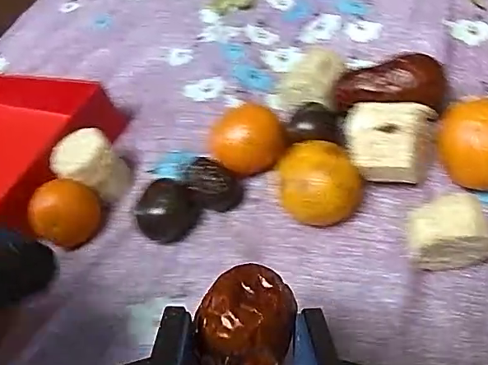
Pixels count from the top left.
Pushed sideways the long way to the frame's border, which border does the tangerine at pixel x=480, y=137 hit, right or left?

left

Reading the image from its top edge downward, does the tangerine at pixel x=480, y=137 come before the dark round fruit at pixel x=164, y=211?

yes

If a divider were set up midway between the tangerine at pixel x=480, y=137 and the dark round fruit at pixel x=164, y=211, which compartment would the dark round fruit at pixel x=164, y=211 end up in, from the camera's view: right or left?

left

